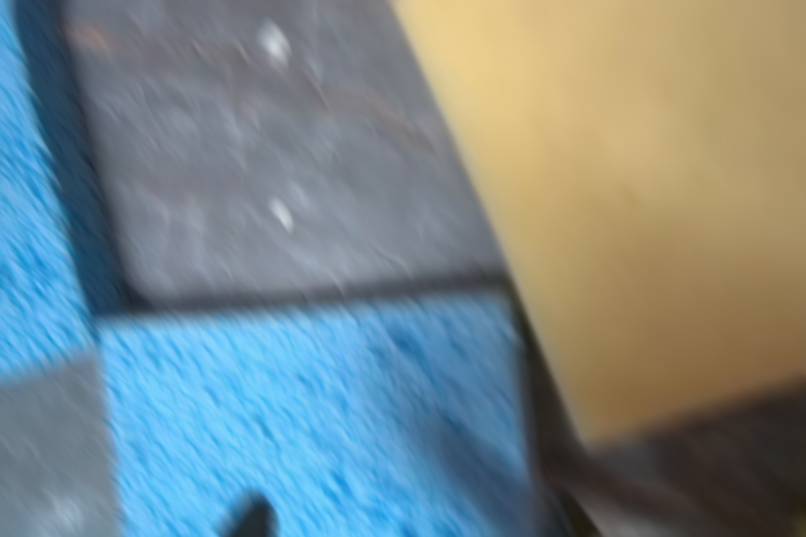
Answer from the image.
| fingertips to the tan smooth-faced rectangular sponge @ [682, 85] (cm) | 8.8 |
